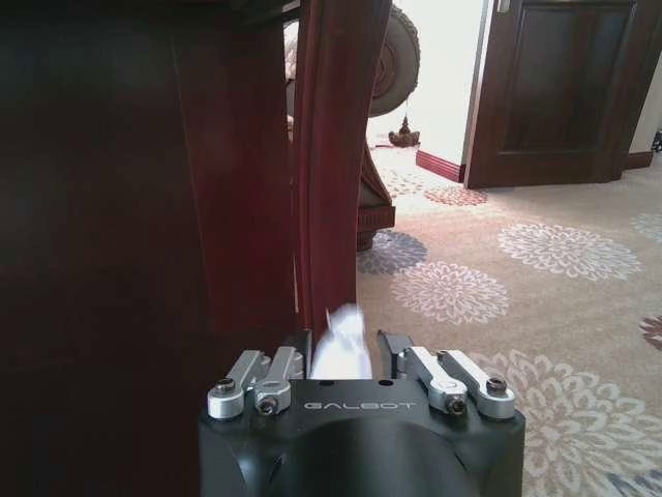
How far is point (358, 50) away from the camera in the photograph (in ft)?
1.105

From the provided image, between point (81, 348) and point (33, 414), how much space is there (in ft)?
0.413

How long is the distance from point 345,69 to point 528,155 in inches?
73.66

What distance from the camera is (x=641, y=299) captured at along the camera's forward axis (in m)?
1.089

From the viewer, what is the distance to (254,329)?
87.2 centimetres

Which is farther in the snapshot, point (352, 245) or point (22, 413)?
point (22, 413)

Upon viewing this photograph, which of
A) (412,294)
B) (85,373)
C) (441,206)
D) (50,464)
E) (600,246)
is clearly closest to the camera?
(50,464)

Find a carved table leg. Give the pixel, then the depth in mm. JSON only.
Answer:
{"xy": [337, 155], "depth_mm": 402}

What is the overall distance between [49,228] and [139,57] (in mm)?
316

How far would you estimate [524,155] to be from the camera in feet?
6.336

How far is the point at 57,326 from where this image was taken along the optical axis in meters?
0.721

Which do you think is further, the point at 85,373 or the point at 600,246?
the point at 600,246

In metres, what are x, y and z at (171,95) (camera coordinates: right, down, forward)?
(-0.258, -0.256, 0.660)

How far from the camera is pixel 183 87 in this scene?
0.666 metres

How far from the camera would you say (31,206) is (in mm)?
646

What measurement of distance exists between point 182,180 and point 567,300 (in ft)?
3.303

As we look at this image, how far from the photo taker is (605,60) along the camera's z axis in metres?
1.793

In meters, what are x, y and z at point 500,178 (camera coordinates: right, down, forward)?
(0.838, -0.355, 1.966)
